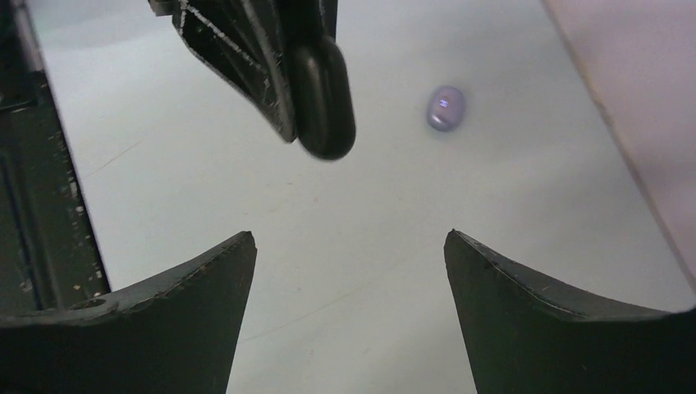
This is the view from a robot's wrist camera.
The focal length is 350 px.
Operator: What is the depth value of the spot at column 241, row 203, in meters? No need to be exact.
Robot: 0.42 m
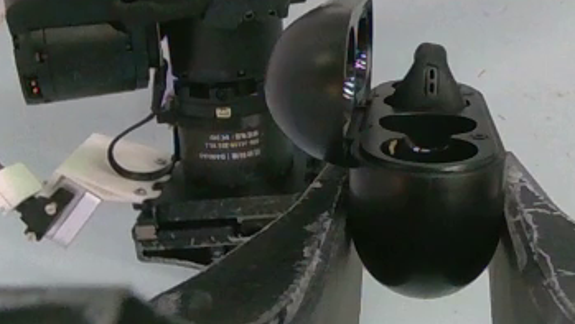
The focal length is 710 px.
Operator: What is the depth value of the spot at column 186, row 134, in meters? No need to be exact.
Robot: 0.37 m
